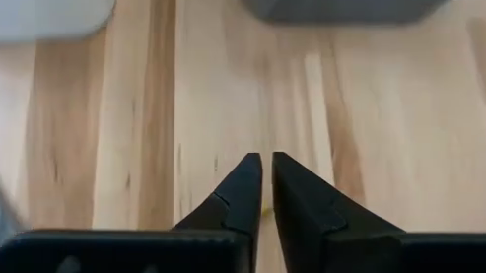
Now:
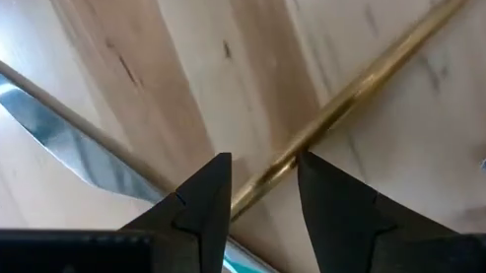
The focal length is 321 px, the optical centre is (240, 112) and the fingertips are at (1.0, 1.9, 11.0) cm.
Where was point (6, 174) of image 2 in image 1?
out of view
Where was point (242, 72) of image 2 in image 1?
[132, 197]
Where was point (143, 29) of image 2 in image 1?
[81, 153]
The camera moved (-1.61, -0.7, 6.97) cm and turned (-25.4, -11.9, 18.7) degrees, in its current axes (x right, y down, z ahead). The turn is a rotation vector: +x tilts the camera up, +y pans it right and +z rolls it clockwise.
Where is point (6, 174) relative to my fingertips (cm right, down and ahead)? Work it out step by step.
Match in image 1: out of view, so can't triangulate
Estimated depth ≈ 15.1 cm
Right of the camera ≈ -11.2 cm
Down from the camera ≈ 3.0 cm
From the fingertips = (right, down, depth) - fingertips = (-11.2, 3.0, 15.1) - (1.0, 1.9, 11.0) = (-12.2, 1.1, 4.1) cm
If I closed now, would that point be between the fingertips? no
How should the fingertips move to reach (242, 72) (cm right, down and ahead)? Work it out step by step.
Match in image 1: (132, 197)
Lens distortion: small
Corrected for the turn = (132, 197) rotated by (25.4, 11.9, -18.7) degrees = (212, 71)
Disparity in x = 212 - 242 = -30 px
Pixels from centre = 212 - 240 = -28 px
Depth = (focal length × move right - pixels from centre × move ahead) / disparity = (321 × (-1.61) - (-28) × 6.97) / (-30) = (-516.81 - (-195.16)) / (-30) = -321.65 / (-30) = 10.7 cm
Right of the camera = (x - centre x) × depth / focal length = (242 - 240) × 10.7 / 321 = 0.1 cm
Down from the camera = (y - centre y) × depth / focal length = (72 - 112) × 10.7 / 321 = -1.3 cm
From the fingertips = (right, down, depth) - fingertips = (0.1, -1.3, 10.7) - (1.0, 1.9, 11.0) = (-0.9, -3.2, -0.3) cm
If I closed now, would that point be between the fingertips? no
